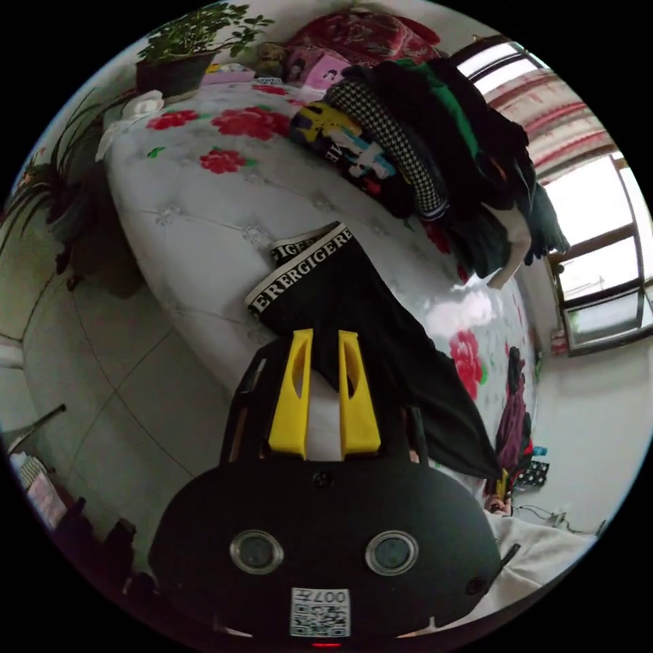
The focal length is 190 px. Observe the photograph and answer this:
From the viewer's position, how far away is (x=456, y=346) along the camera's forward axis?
0.440m

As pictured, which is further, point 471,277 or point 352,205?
point 471,277

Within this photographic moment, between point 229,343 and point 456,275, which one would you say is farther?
point 456,275

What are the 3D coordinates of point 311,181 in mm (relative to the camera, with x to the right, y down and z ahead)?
(-35, -305, 321)

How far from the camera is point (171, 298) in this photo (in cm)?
19.6

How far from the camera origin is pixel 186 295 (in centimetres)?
19.9

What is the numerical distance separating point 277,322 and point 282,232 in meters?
0.147

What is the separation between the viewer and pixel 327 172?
34.8 cm

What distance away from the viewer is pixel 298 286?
9.51 inches

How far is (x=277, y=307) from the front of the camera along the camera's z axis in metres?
0.227

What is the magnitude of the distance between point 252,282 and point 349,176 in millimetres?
353

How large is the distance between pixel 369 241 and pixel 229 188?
27.8 cm

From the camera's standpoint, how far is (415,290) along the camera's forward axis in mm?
395

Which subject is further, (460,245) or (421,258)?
(460,245)

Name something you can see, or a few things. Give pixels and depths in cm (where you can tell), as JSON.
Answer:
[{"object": "white flowered bed", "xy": [203, 203], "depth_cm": 21.3}, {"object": "black pants", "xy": [380, 340]}]

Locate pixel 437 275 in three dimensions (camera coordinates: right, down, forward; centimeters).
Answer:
(29.5, -14.9, 45.8)

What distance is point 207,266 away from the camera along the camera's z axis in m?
0.209

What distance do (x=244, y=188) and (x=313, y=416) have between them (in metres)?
0.373
